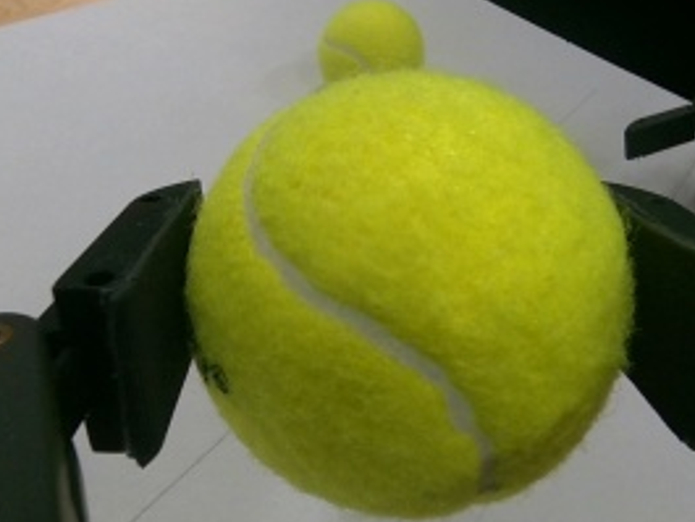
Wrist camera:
Need to know if point column 428, row 502 is further from the camera than point column 263, row 51. Answer yes or no.

no

What is the distance between point column 649, row 468 and point column 30, row 344, measured point to point in millimetres?

252 millimeters

For this image, determine the depth of point column 649, row 468. In millimetres, please.

239 millimeters

Work out how far point column 211, row 150 is from the camera's viewpoint. In millimetres, please.

322 millimeters

Which one's nearer, point column 177, row 483 or point column 30, row 344?

point column 30, row 344

Compute the norm of the vector from point column 177, row 483 to point column 263, row 51. In millimetres, please.

306 millimeters

Please tell me the depth of point column 271, row 142 as seen from the camera. In millimetres, please.

65 millimeters

In the actual world, point column 211, row 150 is how far from point column 271, row 142 in millimetres?

269 millimeters

